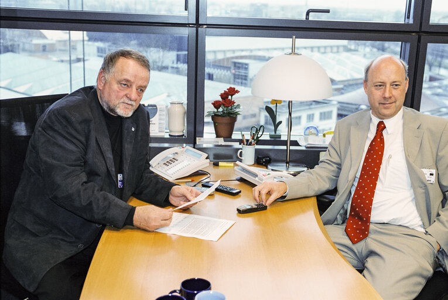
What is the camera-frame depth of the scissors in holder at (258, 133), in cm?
284.6
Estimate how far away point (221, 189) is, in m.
2.22
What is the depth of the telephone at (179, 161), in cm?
253.9
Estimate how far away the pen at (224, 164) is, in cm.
273.8
